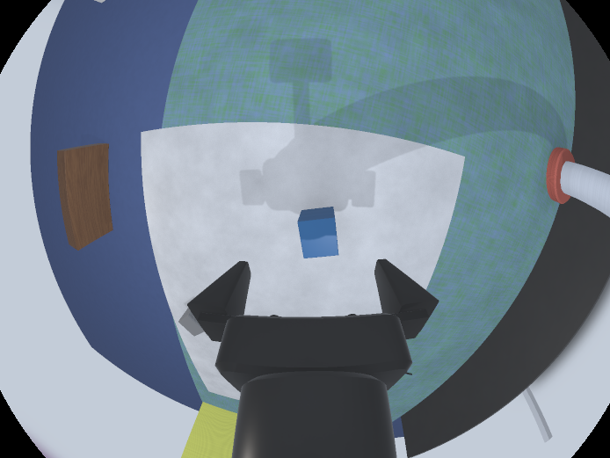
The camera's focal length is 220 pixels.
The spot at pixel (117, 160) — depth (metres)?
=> about 1.147 metres
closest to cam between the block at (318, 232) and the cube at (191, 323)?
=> the block
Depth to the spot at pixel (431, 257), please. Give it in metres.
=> about 0.234 metres
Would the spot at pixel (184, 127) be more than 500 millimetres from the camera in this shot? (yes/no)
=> no
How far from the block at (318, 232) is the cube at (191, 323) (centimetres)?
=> about 23.6 centimetres
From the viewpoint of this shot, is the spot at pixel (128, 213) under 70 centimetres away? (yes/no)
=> no
